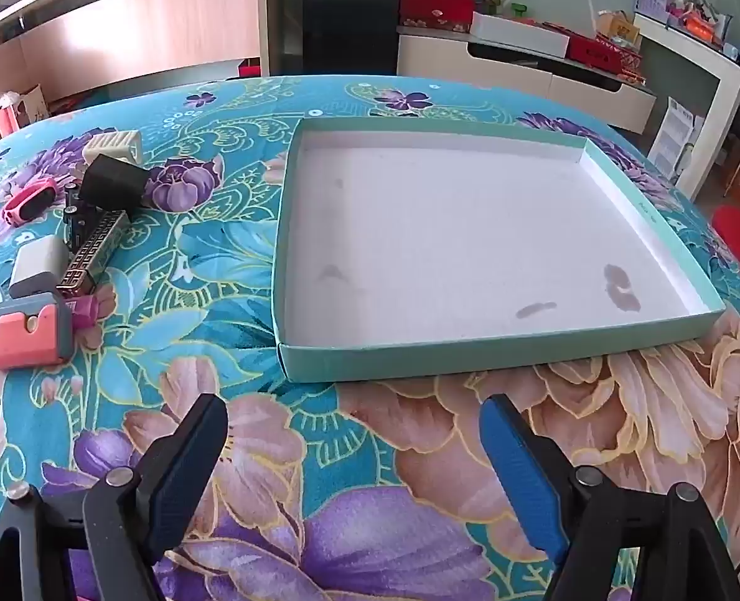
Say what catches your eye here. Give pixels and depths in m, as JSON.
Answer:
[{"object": "shallow teal tray", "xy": [477, 353], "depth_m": 0.166}, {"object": "block", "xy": [29, 334], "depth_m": 0.150}]

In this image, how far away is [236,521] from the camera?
12.9 cm

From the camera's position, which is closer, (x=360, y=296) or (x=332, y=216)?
(x=360, y=296)

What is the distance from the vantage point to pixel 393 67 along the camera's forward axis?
118.5cm

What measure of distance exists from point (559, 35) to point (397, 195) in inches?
60.48

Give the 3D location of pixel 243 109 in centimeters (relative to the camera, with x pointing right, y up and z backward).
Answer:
(-13.8, 21.2, -37.0)

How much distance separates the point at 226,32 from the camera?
112.0cm

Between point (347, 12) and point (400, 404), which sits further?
point (347, 12)

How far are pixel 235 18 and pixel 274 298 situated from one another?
1472 millimetres

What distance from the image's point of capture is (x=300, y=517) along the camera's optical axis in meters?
0.133

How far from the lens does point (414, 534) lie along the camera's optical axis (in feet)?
0.431

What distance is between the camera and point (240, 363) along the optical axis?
0.178m

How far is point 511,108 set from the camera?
417 millimetres

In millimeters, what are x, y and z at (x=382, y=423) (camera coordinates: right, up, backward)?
(6, -55, -164)

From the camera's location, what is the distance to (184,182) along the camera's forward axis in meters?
0.286

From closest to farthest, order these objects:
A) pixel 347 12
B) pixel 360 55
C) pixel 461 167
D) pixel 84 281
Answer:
1. pixel 84 281
2. pixel 461 167
3. pixel 347 12
4. pixel 360 55

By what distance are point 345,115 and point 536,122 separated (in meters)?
0.231

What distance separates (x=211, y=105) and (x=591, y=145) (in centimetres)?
42.2
